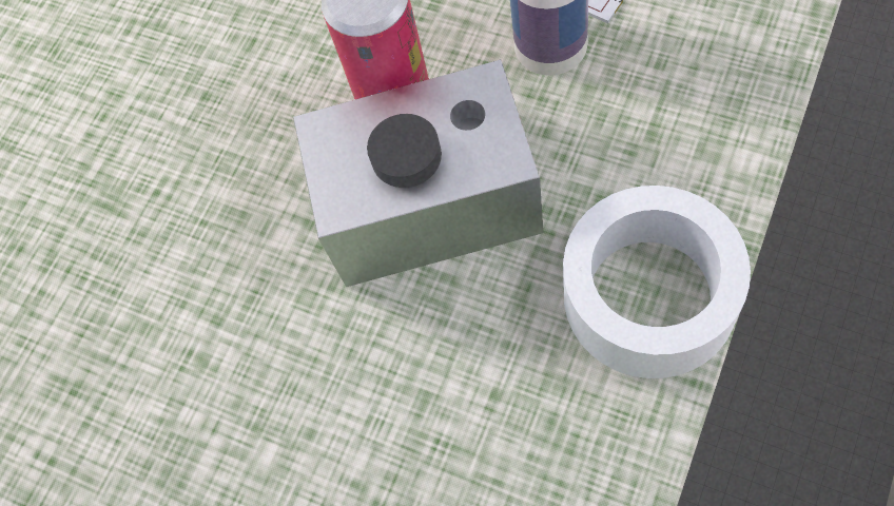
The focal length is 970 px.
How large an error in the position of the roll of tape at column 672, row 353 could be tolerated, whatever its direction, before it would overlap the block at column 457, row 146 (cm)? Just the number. 2.7
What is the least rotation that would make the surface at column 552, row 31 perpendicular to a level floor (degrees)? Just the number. 0
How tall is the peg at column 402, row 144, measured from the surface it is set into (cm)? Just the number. 1.4
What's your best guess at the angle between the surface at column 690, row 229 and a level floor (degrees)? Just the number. 90
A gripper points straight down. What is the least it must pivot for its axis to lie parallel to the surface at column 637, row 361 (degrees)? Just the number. 0
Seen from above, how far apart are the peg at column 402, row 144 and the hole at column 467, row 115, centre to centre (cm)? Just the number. 4.6
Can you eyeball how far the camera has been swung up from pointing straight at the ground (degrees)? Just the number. 25
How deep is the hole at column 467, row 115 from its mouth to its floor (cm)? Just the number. 2.1
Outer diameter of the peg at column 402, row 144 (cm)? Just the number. 4.4
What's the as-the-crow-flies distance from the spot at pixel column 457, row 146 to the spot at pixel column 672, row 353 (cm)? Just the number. 17.8
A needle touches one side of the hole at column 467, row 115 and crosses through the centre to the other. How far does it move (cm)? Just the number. 2.2
